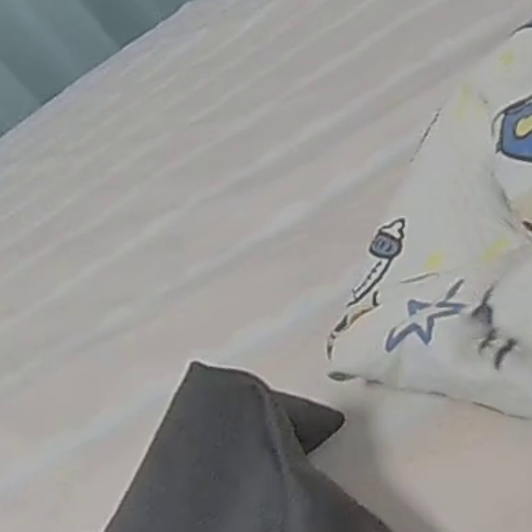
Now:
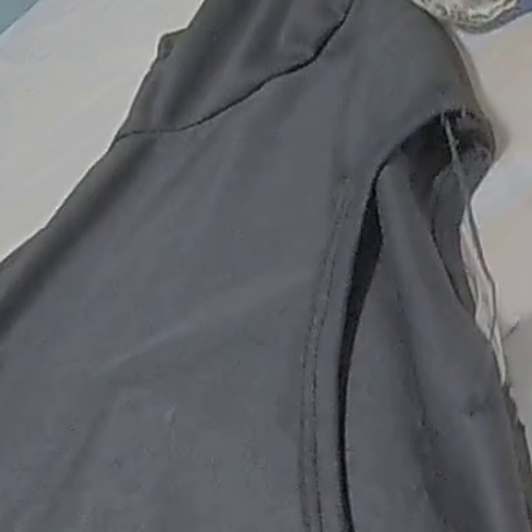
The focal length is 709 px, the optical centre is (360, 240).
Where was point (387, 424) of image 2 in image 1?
out of view
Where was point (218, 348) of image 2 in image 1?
out of view
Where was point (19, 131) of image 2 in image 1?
out of view
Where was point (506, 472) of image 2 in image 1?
out of view
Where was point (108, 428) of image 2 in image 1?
out of view
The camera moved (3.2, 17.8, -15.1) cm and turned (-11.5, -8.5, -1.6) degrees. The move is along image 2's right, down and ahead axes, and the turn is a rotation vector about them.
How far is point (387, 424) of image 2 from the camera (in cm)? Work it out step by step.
Match in image 1: out of view, so can't triangulate
Estimated depth ~ 16.7 cm
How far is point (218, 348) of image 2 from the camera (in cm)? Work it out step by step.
Match in image 1: out of view, so can't triangulate
Estimated depth ~ 21.6 cm
